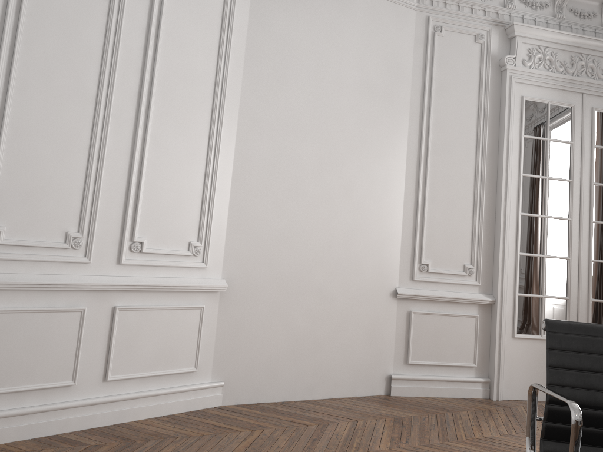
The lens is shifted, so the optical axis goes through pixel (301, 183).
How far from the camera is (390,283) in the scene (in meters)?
4.09

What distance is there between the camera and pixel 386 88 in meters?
4.20

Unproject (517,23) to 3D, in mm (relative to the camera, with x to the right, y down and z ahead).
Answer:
(1847, -1365, 4441)

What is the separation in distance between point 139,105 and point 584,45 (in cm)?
386

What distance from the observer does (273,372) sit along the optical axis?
3.59 m

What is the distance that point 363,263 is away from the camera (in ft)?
13.1

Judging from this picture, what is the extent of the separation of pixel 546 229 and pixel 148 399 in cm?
338

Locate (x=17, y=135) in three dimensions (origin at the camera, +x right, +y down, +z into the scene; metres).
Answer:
(-1.44, -0.25, 2.64)

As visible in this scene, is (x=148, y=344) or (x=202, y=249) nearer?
(x=148, y=344)

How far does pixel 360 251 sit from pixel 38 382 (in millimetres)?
2286

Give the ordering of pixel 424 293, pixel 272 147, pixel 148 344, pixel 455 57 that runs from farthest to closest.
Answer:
pixel 455 57, pixel 424 293, pixel 272 147, pixel 148 344

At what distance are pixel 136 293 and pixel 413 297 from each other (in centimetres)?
214

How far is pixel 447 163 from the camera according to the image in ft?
14.2

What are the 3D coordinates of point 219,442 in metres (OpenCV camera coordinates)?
(-0.44, 1.39, 2.78)

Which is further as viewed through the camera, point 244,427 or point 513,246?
point 513,246

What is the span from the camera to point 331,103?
13.0 feet

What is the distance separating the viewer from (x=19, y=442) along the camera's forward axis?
2.56 m

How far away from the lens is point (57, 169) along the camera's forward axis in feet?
9.07

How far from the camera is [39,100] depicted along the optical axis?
107 inches

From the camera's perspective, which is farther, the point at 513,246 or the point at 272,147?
the point at 513,246

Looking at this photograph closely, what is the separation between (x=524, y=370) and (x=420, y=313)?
3.29 ft

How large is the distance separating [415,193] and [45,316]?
2799 millimetres

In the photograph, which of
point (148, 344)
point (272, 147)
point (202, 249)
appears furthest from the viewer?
point (272, 147)
